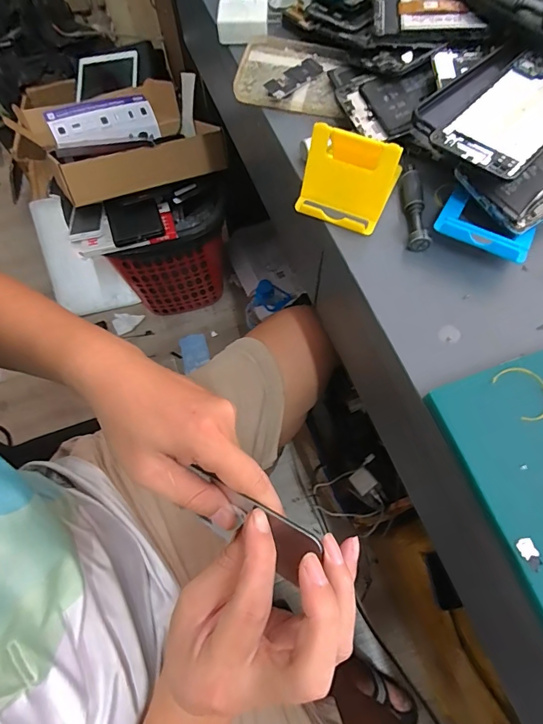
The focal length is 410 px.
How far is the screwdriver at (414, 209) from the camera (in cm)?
34.3
